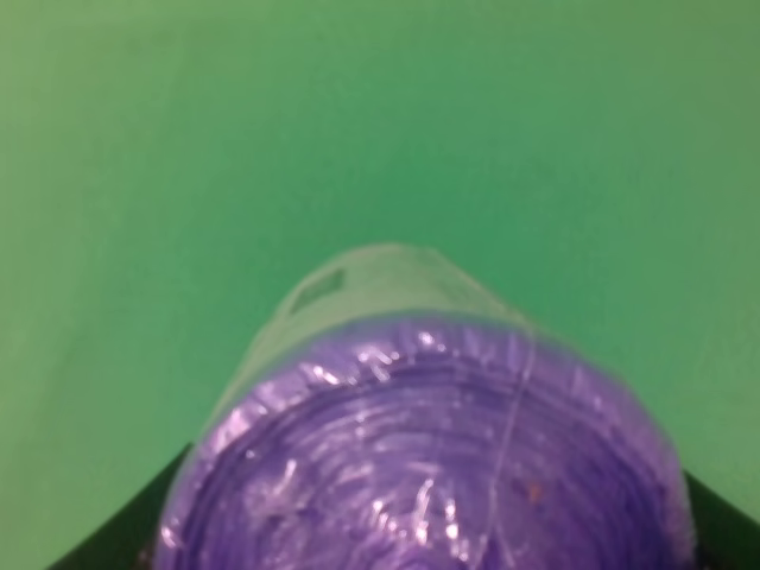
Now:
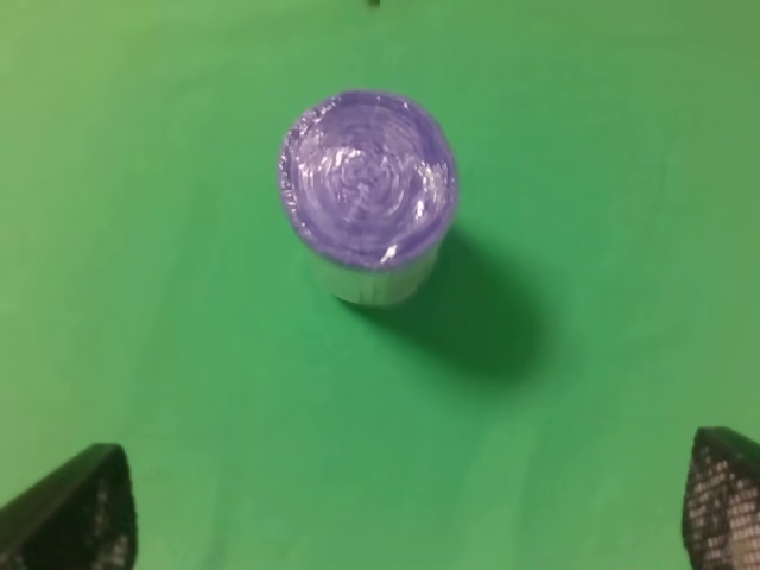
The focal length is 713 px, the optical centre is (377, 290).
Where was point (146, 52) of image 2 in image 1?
out of view
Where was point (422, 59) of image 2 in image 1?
[524, 41]
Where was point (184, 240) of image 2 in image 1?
[88, 279]
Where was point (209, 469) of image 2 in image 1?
out of view
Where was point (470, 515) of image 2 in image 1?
out of view
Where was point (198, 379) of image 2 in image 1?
[81, 500]
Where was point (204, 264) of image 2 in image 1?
[114, 323]
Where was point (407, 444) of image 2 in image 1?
out of view
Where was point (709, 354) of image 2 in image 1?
out of view
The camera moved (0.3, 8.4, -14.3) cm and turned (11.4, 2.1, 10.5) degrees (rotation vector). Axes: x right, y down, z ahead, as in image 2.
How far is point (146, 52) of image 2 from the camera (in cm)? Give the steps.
Match in image 1: out of view, so can't triangulate
Depth by eye ~ 37.8 cm
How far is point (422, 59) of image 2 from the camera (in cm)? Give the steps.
Match in image 1: (524, 41)
Lens distortion: small
Corrected for the turn = (524, 41) rotated by (-11.4, -2.1, -10.5) degrees = (458, 173)
Parallax in y = 173 - 59 = 114 px
Pixels from centre = 173 - 290 = -117 px
Depth = (focal length * move down - pixels from centre * move ahead) / parallax = (713 * 8.4 - (-117) * (-14.3)) / 114 = (5989.2 - 1673.1) / 114 = 4316.1 / 114 = 37.9 cm
